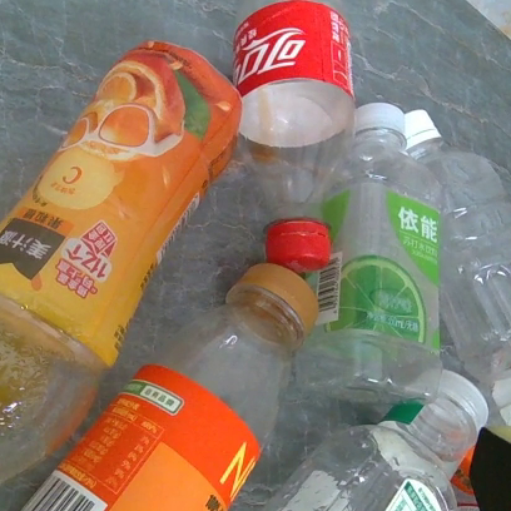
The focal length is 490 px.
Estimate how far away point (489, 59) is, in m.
0.416
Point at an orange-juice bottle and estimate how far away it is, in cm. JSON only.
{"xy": [0, 361], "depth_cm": 14.1}
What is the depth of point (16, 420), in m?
0.142
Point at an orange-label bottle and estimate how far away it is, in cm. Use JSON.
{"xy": [73, 254], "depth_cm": 15.6}
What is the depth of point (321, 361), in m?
0.224
